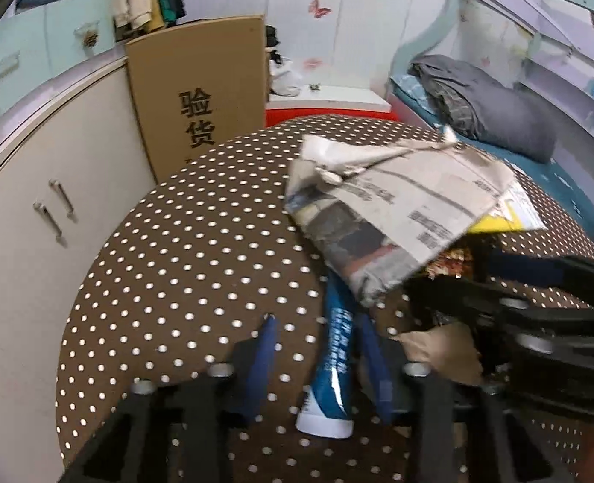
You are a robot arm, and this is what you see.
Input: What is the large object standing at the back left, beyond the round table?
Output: It is a brown cardboard box.
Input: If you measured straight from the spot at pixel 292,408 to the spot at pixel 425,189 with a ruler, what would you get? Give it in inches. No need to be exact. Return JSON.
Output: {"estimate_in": 5}
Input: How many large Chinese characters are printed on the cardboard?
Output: Two
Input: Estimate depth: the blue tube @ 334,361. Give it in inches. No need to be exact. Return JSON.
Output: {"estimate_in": 4}
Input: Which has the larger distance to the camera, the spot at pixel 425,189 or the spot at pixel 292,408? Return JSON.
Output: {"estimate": "spot at pixel 425,189"}
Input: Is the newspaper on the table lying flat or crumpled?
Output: Crumpled and folded
